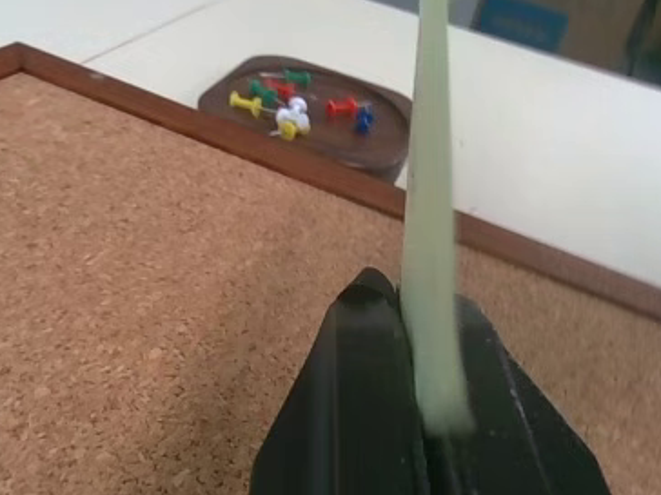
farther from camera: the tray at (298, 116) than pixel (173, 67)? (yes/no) no
